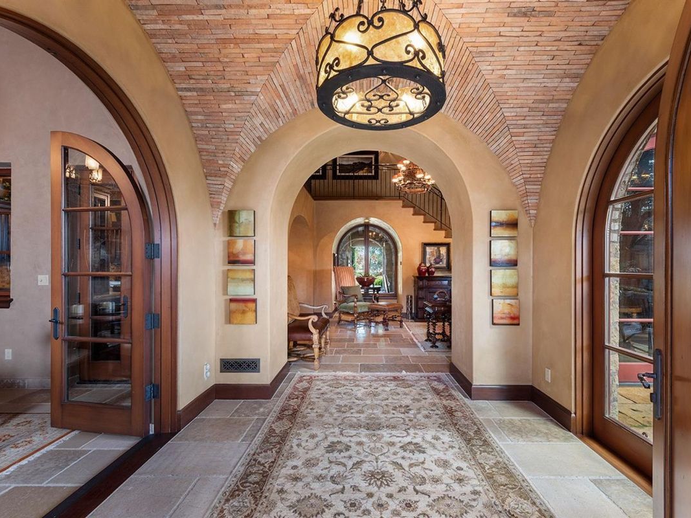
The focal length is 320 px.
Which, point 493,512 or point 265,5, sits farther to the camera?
point 265,5

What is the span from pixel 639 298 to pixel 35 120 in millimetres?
6169

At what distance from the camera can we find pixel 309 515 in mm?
1859

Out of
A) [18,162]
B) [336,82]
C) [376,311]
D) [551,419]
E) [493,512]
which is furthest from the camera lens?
[376,311]

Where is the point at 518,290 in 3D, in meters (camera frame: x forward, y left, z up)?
(3.47, -1.89, -0.34)

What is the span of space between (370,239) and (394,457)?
8.21m

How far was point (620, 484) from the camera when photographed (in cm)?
207

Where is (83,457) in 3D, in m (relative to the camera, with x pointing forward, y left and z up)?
(2.49, 1.95, -1.48)

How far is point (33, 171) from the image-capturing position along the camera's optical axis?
3.86m

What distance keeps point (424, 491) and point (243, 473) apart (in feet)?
4.00

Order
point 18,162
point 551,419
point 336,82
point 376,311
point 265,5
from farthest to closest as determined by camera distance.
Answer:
point 376,311
point 18,162
point 551,419
point 265,5
point 336,82

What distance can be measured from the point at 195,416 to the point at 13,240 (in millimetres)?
3017

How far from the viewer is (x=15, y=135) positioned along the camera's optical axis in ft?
12.6

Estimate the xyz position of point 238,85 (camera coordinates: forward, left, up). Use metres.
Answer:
(2.80, 0.91, 1.48)

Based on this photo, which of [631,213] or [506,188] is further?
[506,188]

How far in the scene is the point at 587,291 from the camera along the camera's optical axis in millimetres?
2759

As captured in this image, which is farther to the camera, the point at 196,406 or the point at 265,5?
the point at 196,406

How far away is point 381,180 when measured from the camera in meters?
9.68

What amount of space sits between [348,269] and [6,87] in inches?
268

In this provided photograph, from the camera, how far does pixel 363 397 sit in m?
3.50

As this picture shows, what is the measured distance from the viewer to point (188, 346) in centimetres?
310

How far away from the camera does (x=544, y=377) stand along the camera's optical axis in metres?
3.20

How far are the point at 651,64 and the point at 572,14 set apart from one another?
644 millimetres
